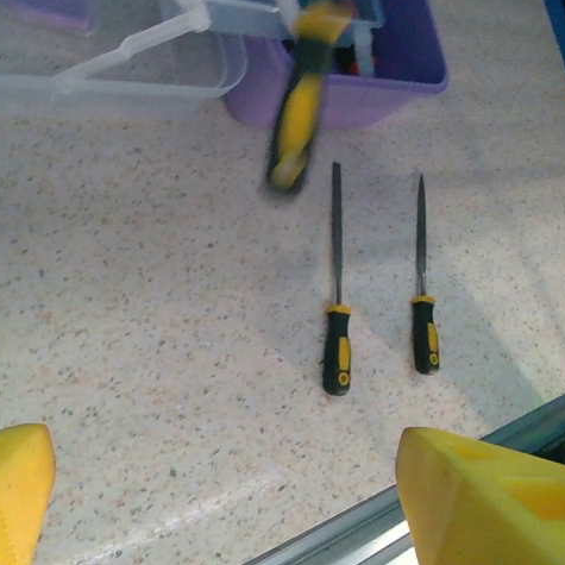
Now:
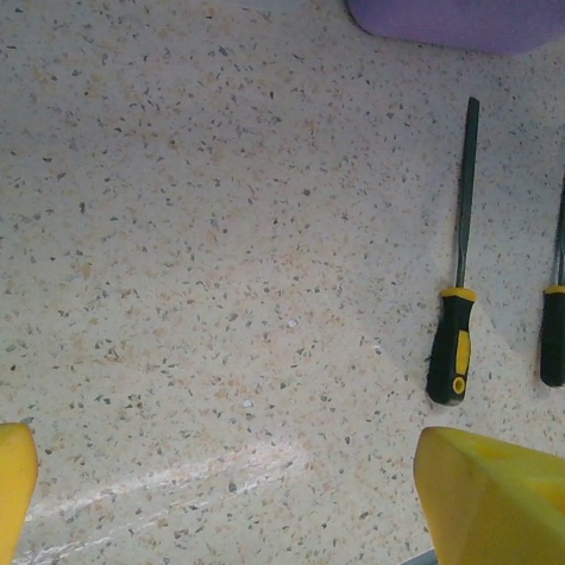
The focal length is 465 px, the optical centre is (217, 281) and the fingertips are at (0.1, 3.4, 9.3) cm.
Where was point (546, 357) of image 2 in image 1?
[417, 352]
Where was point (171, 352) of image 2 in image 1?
[116, 373]
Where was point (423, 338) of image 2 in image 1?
[315, 346]
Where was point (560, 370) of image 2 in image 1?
[426, 360]
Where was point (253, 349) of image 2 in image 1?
[179, 365]
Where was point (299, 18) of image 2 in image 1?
[193, 120]
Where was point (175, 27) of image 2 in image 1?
[100, 138]
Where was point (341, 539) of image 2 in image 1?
[265, 508]
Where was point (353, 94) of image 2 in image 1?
[240, 170]
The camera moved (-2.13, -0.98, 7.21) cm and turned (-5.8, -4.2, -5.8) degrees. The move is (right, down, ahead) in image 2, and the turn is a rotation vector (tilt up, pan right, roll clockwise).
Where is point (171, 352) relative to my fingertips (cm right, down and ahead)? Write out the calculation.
In image 1: (116, 373)
Lens distortion: small
Corrected for the turn = (116, 373) rotated by (5.8, 4.2, 5.8) degrees = (146, 315)
Parallax in y = 315 - 352 = -37 px
Pixels from centre = 315 - 281 = 34 px
Depth = (focal length · move down - pixels from centre · move ahead) / parallax = (465 · (-0.98) - 34 · 7.21) / (-37) = (-455.7 - 245.14) / (-37) = -700.84 / (-37) = 18.9 cm
Right of the camera = (x - centre x) · depth / focal length = (171 - 217) · 18.9 / 465 = -1.9 cm
Down from the camera = (y - centre y) · depth / focal length = (352 - 281) · 18.9 / 465 = 2.9 cm
Offset = (right, down, depth) - fingertips = (-1.9, 2.9, 18.9) - (0.1, 3.4, 9.3) = (-2.0, -0.5, 9.6) cm
Between the fingers? no
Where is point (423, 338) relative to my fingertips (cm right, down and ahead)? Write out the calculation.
In image 1: (315, 346)
Lens distortion: small
Corrected for the turn = (315, 346) rotated by (5.8, 4.2, 5.8) degrees = (345, 311)
Parallax in x = 345 - 423 = -78 px
Pixels from centre = 345 - 217 = 128 px
Depth = (focal length · move right - pixels from centre · move ahead) / parallax = (465 · (-2.13) - 128 · 7.21) / (-78) = (-990.45 - 922.88) / (-78) = -1913.33 / (-78) = 24.5 cm
Right of the camera = (x - centre x) · depth / focal length = (423 - 217) · 24.5 / 465 = 10.9 cm
Down from the camera = (y - centre y) · depth / focal length = (338 - 281) · 24.5 / 465 = 3.0 cm
Offset = (right, down, depth) - fingertips = (10.9, 3.0, 24.5) - (0.1, 3.4, 9.3) = (10.8, -0.4, 15.2) cm
Between the fingers? no
